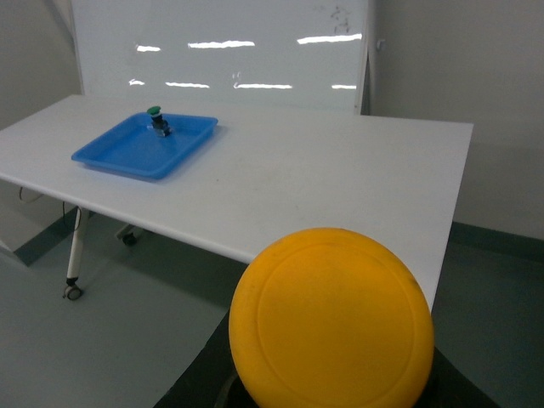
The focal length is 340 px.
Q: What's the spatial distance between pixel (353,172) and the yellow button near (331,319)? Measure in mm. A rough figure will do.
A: 616 mm
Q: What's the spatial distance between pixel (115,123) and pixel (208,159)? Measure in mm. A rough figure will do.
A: 476 mm
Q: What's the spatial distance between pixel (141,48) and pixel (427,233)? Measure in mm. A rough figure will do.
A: 1105 mm
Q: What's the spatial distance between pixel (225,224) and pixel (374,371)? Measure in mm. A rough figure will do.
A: 555 mm
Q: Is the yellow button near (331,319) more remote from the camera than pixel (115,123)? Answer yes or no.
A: no
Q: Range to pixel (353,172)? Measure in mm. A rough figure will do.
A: 657 mm
